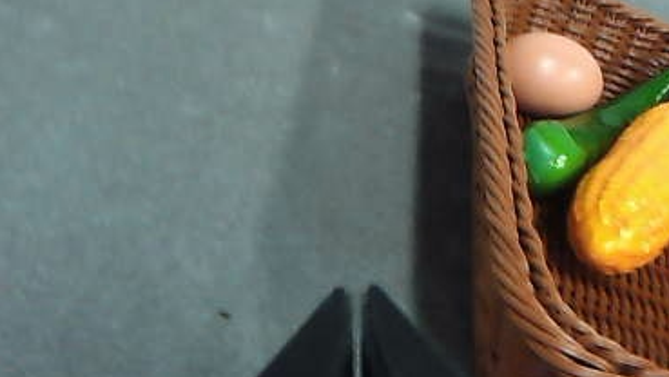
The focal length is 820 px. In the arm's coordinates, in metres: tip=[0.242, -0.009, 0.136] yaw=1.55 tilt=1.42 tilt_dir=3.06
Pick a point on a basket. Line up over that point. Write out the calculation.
Basket: at (526, 365)
Spot straight below the gripper: below the picture
Error right in the picture ≈ 0.083 m
Error up in the picture ≈ 0.083 m
Picture right, in the arm's axes = (cos(yaw), sin(yaw)) = (cos(1.55), sin(1.55)) = (0.021, 1.000)
Picture up, in the arm's axes = (-sin(yaw), cos(yaw)) = (-1.000, 0.021)
Move = error right * picture right + error up * picture up = 0.083 * (0.021, 1.000) + 0.083 * (-1.000, 0.021) = (-0.081, 0.085) m
Target = tip + move = (0.242, -0.009) + (-0.081, 0.085) = (0.161, 0.076) m
Length of the move = sqrt((-0.081)^2 + 0.085^2) = 0.117 m
Lined up to begin with (within 0.02 m)? 0.117 >= 0.02, so no
